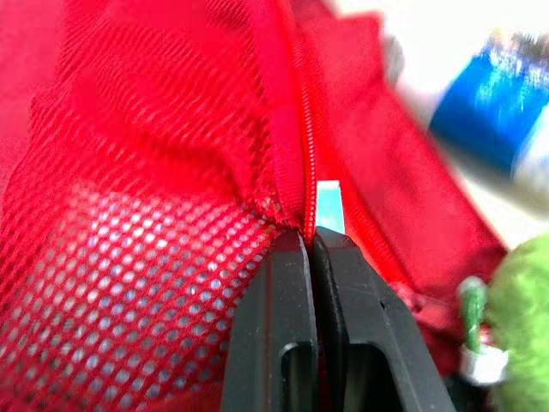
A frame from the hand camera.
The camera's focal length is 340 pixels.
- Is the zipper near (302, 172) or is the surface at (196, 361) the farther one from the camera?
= zipper near (302, 172)
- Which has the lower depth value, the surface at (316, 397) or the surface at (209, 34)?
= surface at (316, 397)
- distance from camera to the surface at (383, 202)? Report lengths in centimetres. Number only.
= 11.2
